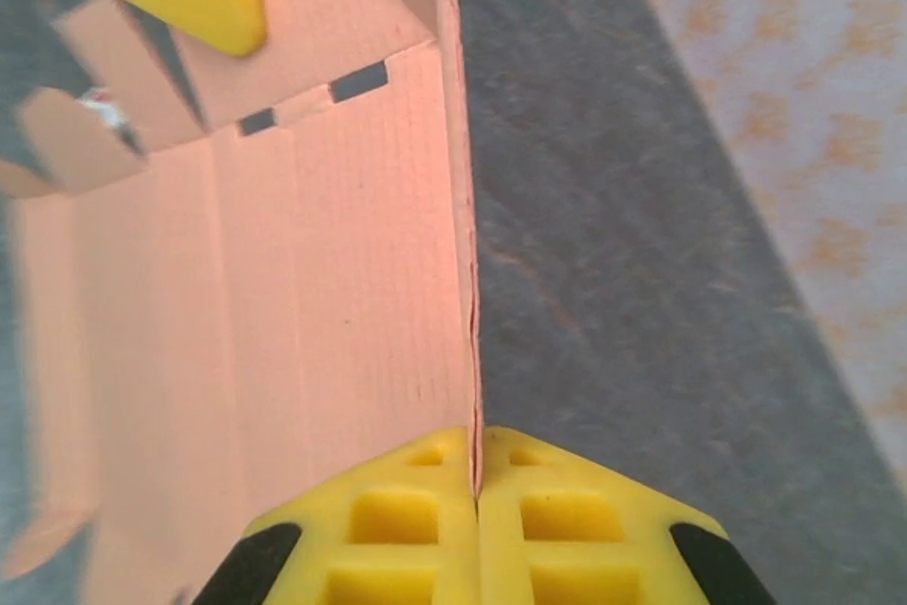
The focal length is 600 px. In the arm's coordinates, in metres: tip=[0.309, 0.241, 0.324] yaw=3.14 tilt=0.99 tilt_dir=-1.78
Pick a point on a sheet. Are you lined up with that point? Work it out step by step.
Sheet: at (293, 268)
Going straight down, the gripper lands at: (329, 531)
Error right in the picture ≈ -0.034 m
Error up in the picture ≈ 0.051 m
Picture right, in the arm's axes = (cos(yaw), sin(yaw)) = (cos(3.14), sin(3.14)) = (-1.000, 0.002)
Picture up, in the arm's axes = (-sin(yaw), cos(yaw)) = (-0.002, -1.000)
Move = error right * picture right + error up * picture up = -0.034 * (-1.000, 0.002) + 0.051 * (-0.002, -1.000) = (0.034, -0.051) m
Goal = tip + move = (0.309, 0.241) + (0.034, -0.051) = (0.343, 0.190) m
Distance to move = sqrt(0.034^2 + (-0.051)^2) = 0.061 m
Lined up (within 0.02 m)? 0.061 >= 0.02, so no
